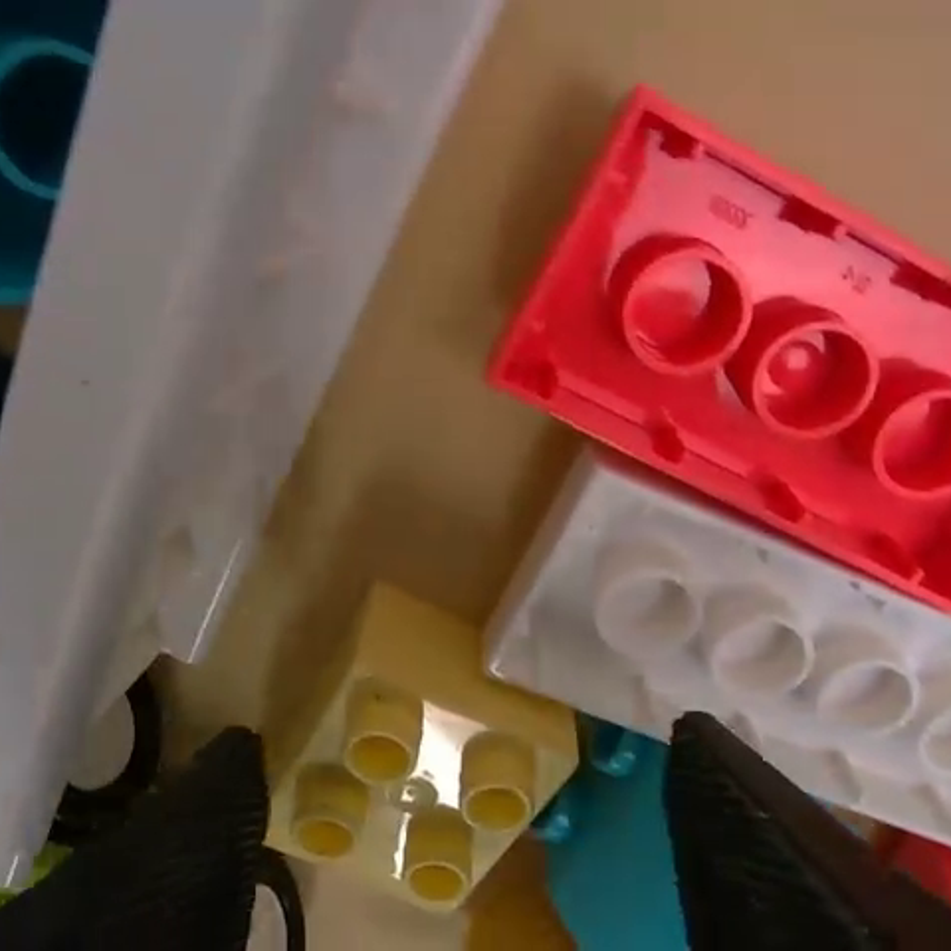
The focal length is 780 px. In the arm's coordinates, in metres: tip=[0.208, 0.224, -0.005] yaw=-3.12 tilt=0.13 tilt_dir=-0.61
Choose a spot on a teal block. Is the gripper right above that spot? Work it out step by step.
Teal block: at (621, 872)
Spot straight below the gripper: (470, 740)
Error right in the picture ≈ 0.021 m
Error up in the picture ≈ -0.021 m
Picture right, in the arm's axes = (cos(yaw), sin(yaw)) = (cos(-3.12), sin(-3.12)) = (-1.000, -0.022)
Picture up, in the arm's axes = (-sin(yaw), cos(yaw)) = (0.022, -1.000)
Move = error right · picture right + error up · picture up = 0.021 · (-1.000, -0.022) + (-0.021) · (0.022, -1.000) = (-0.021, 0.021) m
New position = tip + move = (0.208, 0.224) + (-0.021, 0.021) = (0.187, 0.245) m
Distance to move = √((-0.021)² + 0.021²) = 0.030 m
Lined up (within 0.02 m)? 0.030 ≥ 0.02, so no
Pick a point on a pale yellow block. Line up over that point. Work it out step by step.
Pale yellow block: at (389, 666)
Spot straight below the gripper: (470, 740)
Error right in the picture ≈ -0.011 m
Error up in the picture ≈ 0.009 m
Picture right, in the arm's axes = (cos(yaw), sin(yaw)) = (cos(-3.12), sin(-3.12)) = (-1.000, -0.022)
Picture up, in the arm's axes = (-sin(yaw), cos(yaw)) = (0.022, -1.000)
Move = error right · picture right + error up · picture up = -0.011 · (-1.000, -0.022) + 0.009 · (0.022, -1.000) = (0.011, -0.009) m
New position = tip + move = (0.208, 0.224) + (0.011, -0.009) = (0.219, 0.215) m
Distance to move = √(0.011² + (-0.009)²) = 0.014 m
Lined up to begin with (within 0.02 m)? 0.014 < 0.02, so yes
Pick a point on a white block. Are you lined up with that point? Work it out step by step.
White block: at (743, 631)
Spot straight below the gripper: (470, 740)
Error right in the picture ≈ 0.033 m
Error up in the picture ≈ 0.015 m
Picture right, in the arm's axes = (cos(yaw), sin(yaw)) = (cos(-3.12), sin(-3.12)) = (-1.000, -0.022)
Picture up, in the arm's axes = (-sin(yaw), cos(yaw)) = (0.022, -1.000)
Move = error right · picture right + error up · picture up = 0.033 · (-1.000, -0.022) + 0.015 · (0.022, -1.000) = (-0.033, -0.016) m
New position = tip + move = (0.208, 0.224) + (-0.033, -0.016) = (0.175, 0.208) m
Distance to move = √((-0.033)² + (-0.016)²) = 0.037 m
Lined up (within 0.02 m)? 0.037 ≥ 0.02, so no
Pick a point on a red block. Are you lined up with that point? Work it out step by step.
Red block: at (771, 367)
Spot straight below the gripper: (470, 740)
Error right in the picture ≈ 0.033 m
Error up in the picture ≈ 0.047 m
Picture right, in the arm's axes = (cos(yaw), sin(yaw)) = (cos(-3.12), sin(-3.12)) = (-1.000, -0.022)
Picture up, in the arm's axes = (-sin(yaw), cos(yaw)) = (0.022, -1.000)
Move = error right · picture right + error up · picture up = 0.033 · (-1.000, -0.022) + 0.047 · (0.022, -1.000) = (-0.032, -0.048) m
New position = tip + move = (0.208, 0.224) + (-0.032, -0.048) = (0.176, 0.176) m
Distance to move = √((-0.032)² + (-0.048)²) = 0.058 m
Lined up (within 0.02 m)? 0.058 ≥ 0.02, so no
